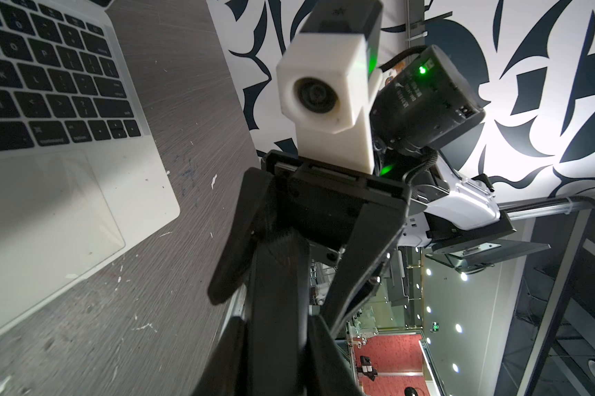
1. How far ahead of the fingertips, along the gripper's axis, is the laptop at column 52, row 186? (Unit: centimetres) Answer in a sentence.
The approach depth from the fingertips to the laptop at column 52, row 186 is about 9 centimetres.
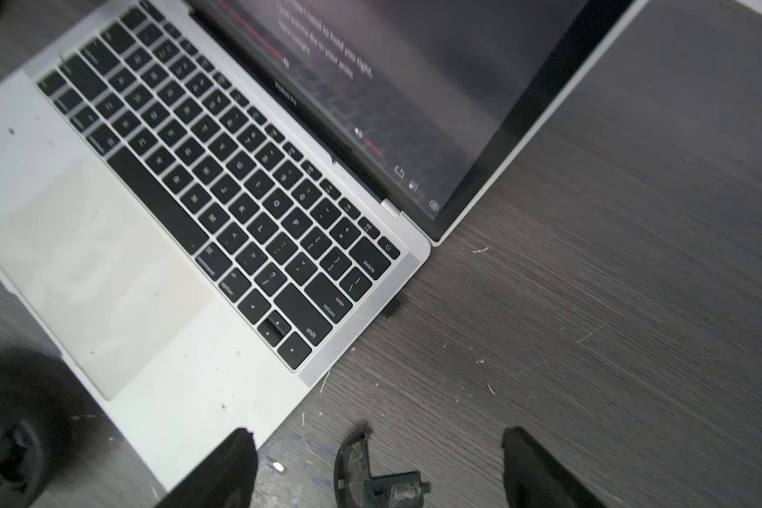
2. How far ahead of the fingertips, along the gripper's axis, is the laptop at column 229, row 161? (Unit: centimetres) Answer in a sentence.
The approach depth from the fingertips to the laptop at column 229, row 161 is about 16 centimetres.
